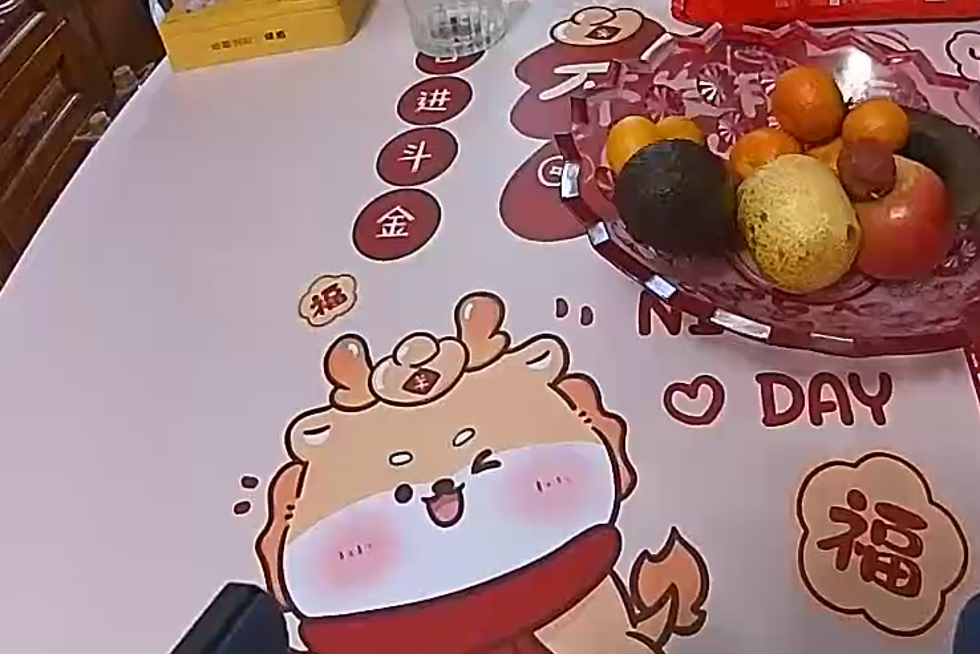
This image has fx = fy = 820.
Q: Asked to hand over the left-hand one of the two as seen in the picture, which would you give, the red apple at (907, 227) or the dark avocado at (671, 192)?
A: the dark avocado
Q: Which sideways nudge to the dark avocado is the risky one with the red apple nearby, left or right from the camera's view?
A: right
